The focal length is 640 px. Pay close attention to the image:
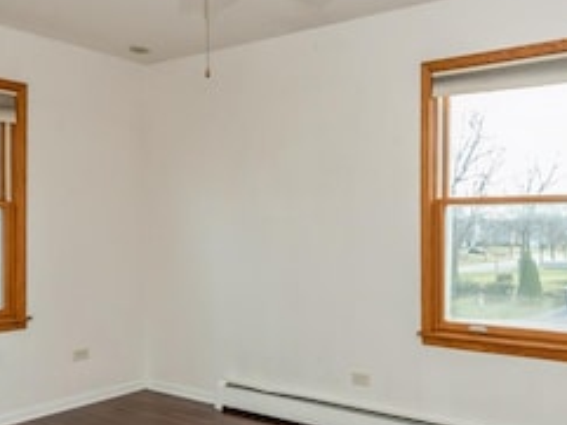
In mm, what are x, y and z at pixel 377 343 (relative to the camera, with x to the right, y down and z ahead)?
(631, 868, 4151)

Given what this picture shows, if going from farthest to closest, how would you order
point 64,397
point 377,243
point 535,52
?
point 64,397
point 377,243
point 535,52

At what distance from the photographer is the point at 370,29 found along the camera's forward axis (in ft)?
13.9

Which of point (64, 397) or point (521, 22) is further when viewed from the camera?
point (64, 397)

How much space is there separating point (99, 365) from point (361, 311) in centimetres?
229

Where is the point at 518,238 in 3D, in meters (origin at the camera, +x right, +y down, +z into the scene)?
(1.38, 0.15, 3.65)

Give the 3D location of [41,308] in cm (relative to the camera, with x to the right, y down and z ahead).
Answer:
(-176, 72, 490)

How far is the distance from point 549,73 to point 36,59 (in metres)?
3.57

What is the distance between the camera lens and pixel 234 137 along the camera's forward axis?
16.4 ft

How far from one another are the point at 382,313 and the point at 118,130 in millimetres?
2724

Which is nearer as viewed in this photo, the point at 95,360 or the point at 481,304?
the point at 481,304

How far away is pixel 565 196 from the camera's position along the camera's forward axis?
3445 mm

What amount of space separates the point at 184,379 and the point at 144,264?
3.42 feet

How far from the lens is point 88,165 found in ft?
17.2

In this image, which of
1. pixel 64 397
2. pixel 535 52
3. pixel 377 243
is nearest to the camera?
pixel 535 52

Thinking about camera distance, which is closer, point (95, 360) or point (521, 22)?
point (521, 22)

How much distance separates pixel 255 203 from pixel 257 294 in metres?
0.68

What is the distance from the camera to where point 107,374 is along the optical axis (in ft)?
17.4

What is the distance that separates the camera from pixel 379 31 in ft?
13.8

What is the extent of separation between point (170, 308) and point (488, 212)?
2.81 m

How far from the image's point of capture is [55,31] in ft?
15.8

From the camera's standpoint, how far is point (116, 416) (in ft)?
15.6

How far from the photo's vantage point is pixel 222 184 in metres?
5.05
